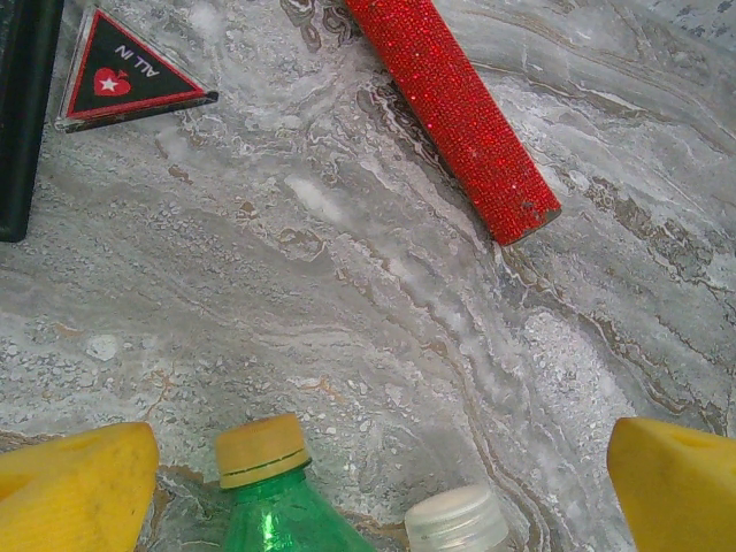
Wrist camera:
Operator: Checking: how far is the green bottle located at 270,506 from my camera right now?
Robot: 0.145 meters.
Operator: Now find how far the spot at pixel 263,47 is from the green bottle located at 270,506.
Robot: 0.222 meters.
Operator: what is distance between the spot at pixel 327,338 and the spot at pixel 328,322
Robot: 0.008 meters.
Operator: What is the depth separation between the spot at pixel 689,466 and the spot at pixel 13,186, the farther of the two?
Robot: 0.099 meters.
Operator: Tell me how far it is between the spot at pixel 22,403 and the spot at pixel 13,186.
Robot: 0.081 meters.
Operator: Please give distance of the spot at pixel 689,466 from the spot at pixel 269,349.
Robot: 0.161 meters.
